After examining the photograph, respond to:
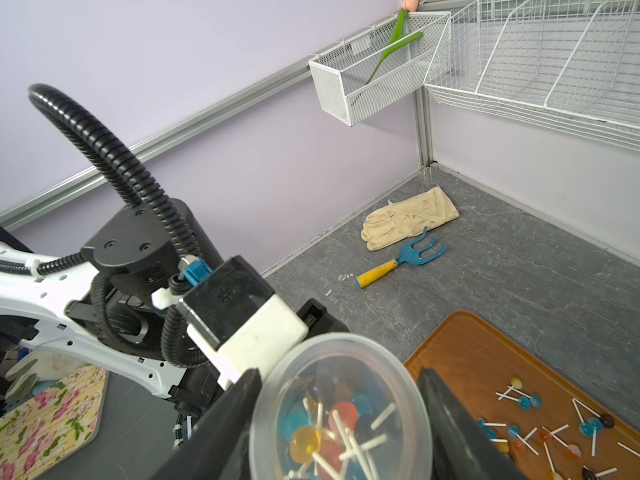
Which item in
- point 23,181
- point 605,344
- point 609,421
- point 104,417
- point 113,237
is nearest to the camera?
point 113,237

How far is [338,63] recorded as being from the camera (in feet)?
1.964

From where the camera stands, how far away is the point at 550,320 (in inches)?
17.29

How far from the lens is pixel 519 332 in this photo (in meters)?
0.446

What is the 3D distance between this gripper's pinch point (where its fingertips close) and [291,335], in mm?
28

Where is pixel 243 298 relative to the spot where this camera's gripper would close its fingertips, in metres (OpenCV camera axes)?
(-0.040, -0.025, 0.024)

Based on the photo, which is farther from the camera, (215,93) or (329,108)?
(329,108)

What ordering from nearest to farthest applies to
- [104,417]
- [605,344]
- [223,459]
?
[223,459] < [605,344] < [104,417]

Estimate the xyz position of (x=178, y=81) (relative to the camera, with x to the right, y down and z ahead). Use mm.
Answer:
(-269, -283, 525)

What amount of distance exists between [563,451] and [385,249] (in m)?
0.435

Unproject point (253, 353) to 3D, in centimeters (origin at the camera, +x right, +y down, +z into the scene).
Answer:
(-2.6, 4.2, 11.0)

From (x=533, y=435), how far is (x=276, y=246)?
0.633 metres

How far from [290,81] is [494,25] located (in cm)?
40.8

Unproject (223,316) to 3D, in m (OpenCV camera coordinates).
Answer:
(-0.040, 0.030, 0.116)

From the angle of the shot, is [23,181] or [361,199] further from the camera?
[361,199]

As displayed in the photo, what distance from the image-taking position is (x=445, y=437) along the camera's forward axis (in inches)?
2.92

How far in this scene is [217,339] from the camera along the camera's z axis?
11.2cm

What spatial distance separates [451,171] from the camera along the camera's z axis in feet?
2.548

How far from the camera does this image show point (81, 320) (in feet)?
0.966

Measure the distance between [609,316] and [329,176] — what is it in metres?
0.623

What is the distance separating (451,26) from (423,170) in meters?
0.377

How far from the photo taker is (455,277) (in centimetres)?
55.4

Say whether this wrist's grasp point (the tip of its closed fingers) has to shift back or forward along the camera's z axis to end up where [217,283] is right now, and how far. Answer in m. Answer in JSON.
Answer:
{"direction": "forward", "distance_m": 0.027}

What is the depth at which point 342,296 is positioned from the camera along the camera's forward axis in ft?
2.054

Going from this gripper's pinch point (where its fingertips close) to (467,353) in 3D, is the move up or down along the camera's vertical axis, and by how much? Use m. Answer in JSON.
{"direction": "down", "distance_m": 0.134}

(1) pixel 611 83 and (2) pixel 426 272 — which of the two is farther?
(2) pixel 426 272

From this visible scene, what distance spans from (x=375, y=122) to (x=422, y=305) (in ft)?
1.544
